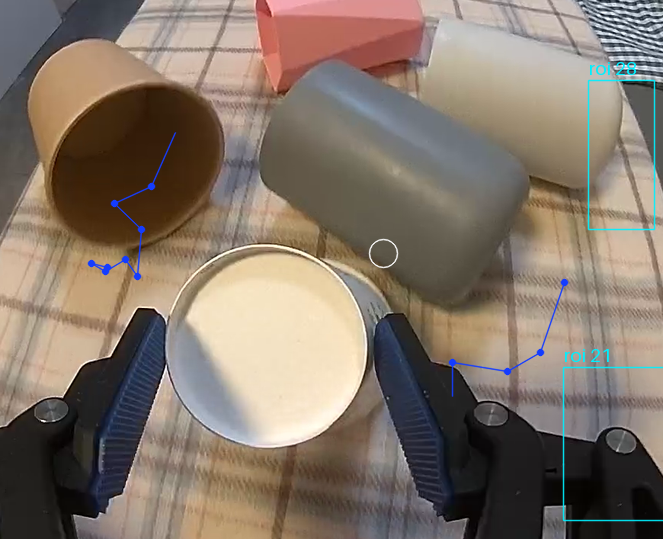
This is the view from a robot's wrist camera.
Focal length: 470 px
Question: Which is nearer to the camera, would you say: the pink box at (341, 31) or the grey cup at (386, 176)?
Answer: the grey cup

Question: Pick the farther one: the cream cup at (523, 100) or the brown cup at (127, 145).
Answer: the brown cup

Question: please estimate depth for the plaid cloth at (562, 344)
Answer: 20.4 cm

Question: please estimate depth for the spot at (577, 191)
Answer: 24.3 cm

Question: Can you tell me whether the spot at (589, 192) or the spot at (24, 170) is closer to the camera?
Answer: the spot at (589, 192)

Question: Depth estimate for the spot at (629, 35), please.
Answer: 61.2 cm

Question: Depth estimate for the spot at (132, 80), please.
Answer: 16.6 cm

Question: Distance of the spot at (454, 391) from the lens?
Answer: 9.0 cm

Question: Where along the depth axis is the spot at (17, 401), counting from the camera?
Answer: 18.6 cm

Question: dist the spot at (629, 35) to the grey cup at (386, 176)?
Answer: 75.0 cm

